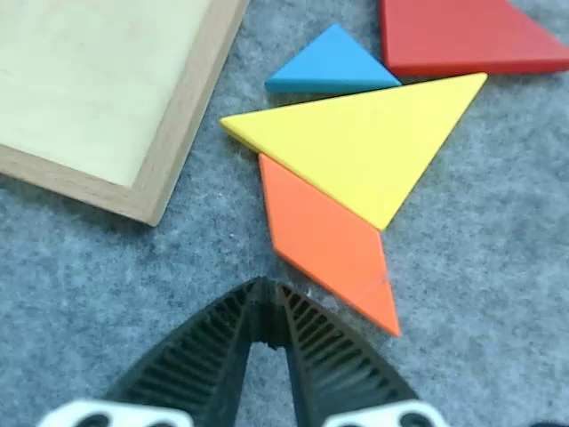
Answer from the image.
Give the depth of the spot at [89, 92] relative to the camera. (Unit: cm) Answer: Approx. 14.1cm.
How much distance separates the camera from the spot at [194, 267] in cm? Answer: Approx. 13.2cm.
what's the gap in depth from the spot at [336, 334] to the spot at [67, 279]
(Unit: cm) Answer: Approx. 3.2cm.
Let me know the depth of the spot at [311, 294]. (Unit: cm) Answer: Approx. 13.0cm.
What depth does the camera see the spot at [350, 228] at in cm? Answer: Approx. 12.4cm.
